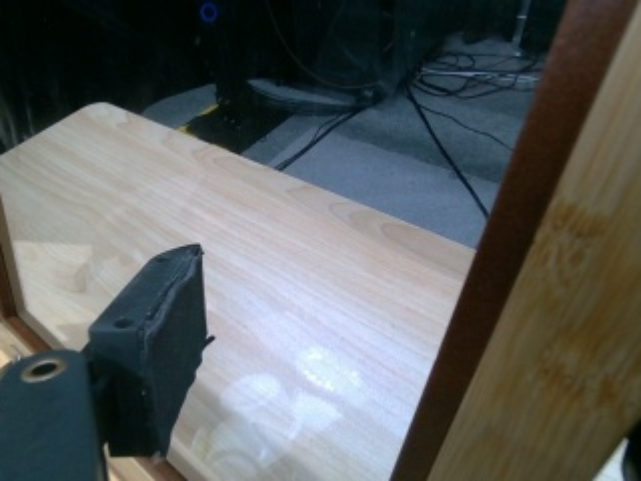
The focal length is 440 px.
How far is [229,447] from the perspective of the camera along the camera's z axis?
23.8 cm

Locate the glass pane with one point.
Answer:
(209,261)

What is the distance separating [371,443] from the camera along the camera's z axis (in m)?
0.233

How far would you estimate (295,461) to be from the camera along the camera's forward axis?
231 mm

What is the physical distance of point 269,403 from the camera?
0.830ft

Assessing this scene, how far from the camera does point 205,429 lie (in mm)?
245

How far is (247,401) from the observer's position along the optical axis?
0.837ft

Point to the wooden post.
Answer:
[569,271]

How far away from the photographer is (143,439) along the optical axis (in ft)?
0.231
